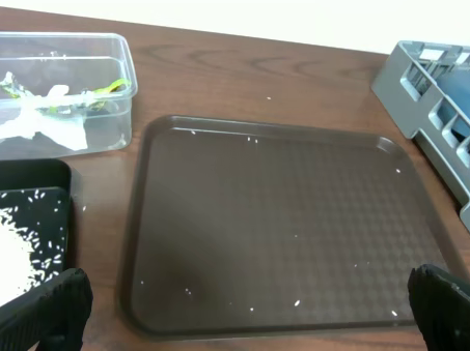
<question>Give me the range from the camera to the black tray located at (284,228). Measure in cm. Number only.</question>
<answer>41.7</answer>
<question>From the jaws, how far left or right is the black tray located at (284,228)? Measure in cm.</question>
<answer>right 4.1</answer>
